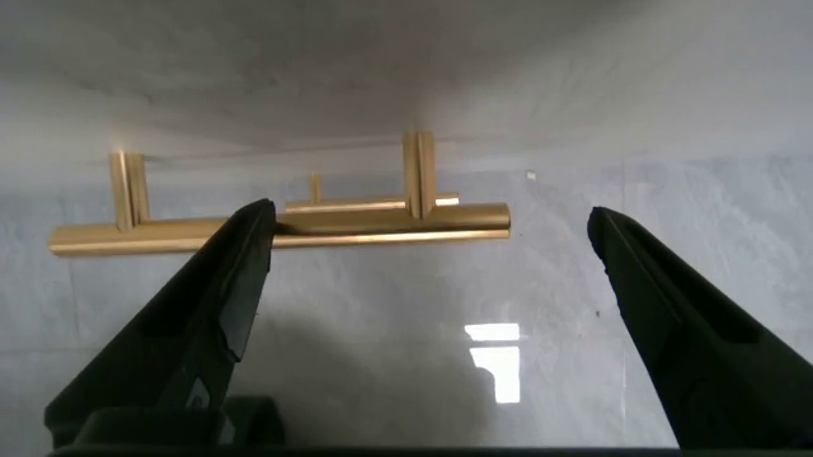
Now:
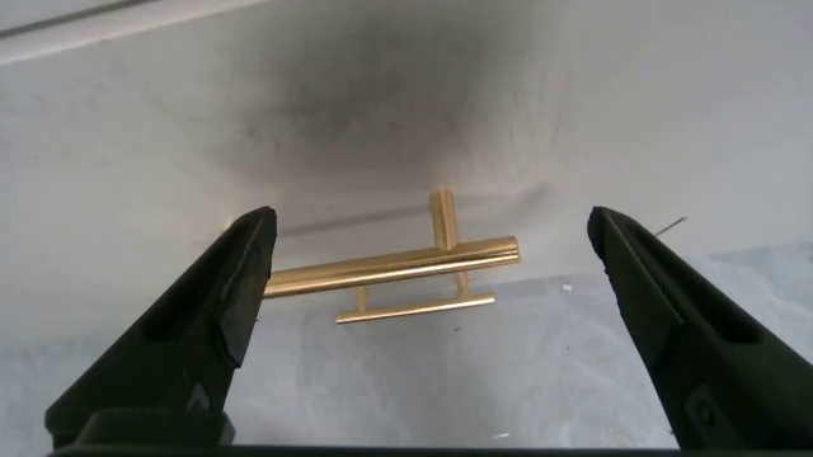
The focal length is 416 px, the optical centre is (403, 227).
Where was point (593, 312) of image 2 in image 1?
[552, 204]
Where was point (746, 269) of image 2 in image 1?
[707, 173]
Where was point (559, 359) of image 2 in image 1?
[510, 245]
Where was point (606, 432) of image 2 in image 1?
[541, 310]
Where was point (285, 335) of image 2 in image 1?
[231, 206]
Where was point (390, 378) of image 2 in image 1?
[343, 254]
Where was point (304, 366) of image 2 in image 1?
hidden
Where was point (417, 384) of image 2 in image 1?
[370, 260]
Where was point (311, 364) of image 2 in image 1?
hidden
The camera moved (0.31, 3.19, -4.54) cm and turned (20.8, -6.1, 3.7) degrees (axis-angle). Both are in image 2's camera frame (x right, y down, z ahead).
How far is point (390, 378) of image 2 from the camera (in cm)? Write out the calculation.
In image 1: (343, 254)
Lens distortion: small
Corrected for the turn = (343, 254) rotated by (-20.8, 6.1, -3.7) degrees = (392, 418)
Disparity in y = 418 − 378 = 40 px
Pixels from centre = 418 − 227 = 191 px
Depth = (focal length × move down − pixels from centre × move ahead) / disparity = (416 × 3.19 − 191 × (-4.54)) / 40 = (1327.04 − (-867.14)) / 40 = 2194.18 / 40 = 54.9 cm
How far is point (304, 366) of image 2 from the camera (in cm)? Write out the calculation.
In image 1: hidden, so can't triangulate
Depth ≈ 57.9 cm
